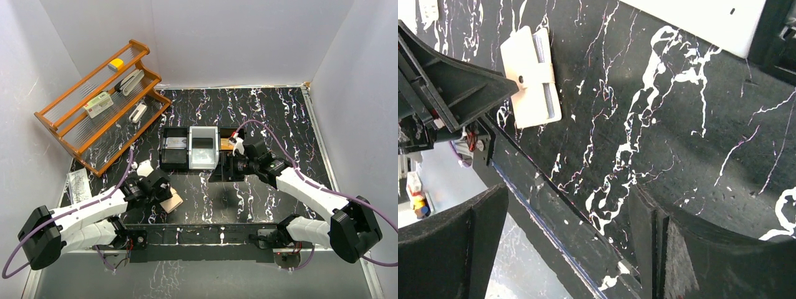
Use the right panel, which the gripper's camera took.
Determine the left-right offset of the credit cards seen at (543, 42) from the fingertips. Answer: 0.032 metres to the left.
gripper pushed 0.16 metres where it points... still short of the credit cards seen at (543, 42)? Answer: Yes.
